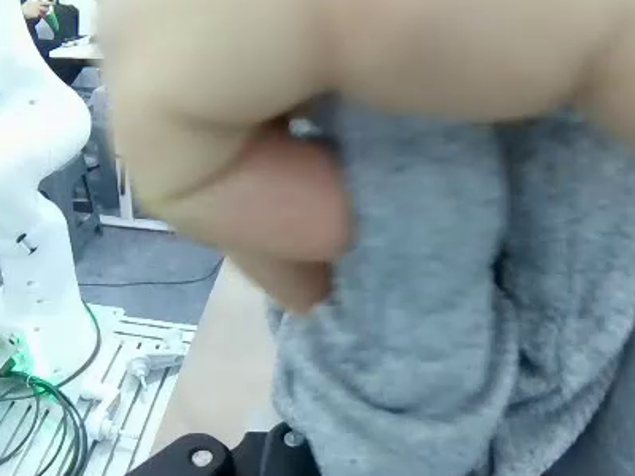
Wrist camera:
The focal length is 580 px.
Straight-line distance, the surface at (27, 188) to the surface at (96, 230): 2098 millimeters.
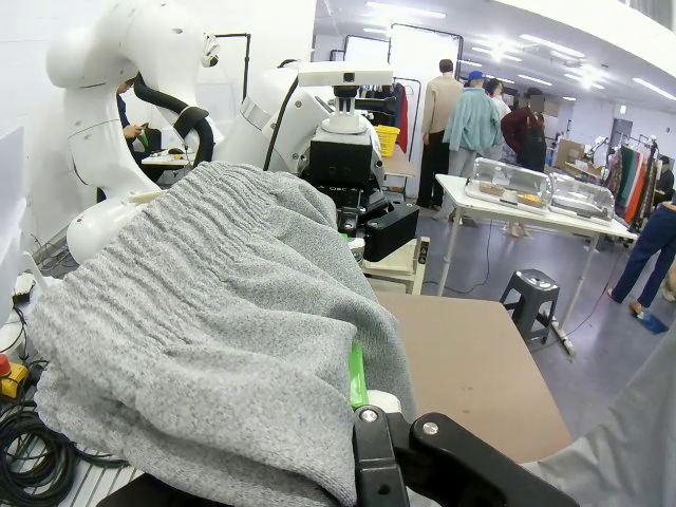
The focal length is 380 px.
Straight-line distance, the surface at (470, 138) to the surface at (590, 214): 1995 millimeters.
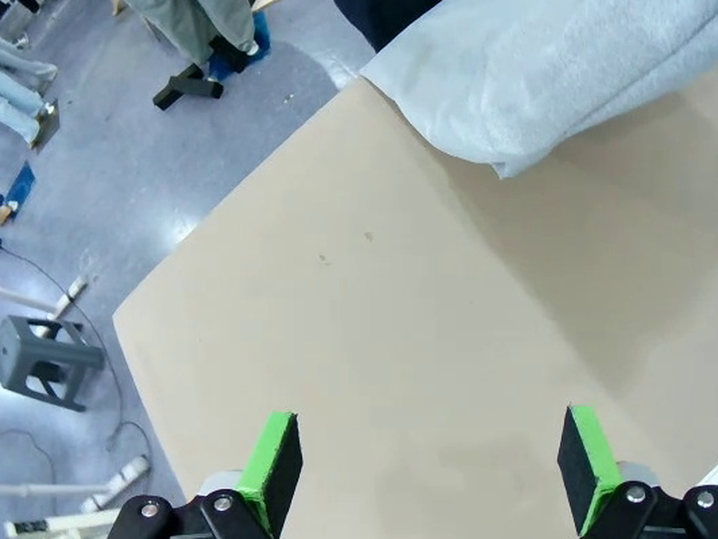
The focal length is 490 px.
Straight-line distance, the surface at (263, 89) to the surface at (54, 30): 2902 millimeters.
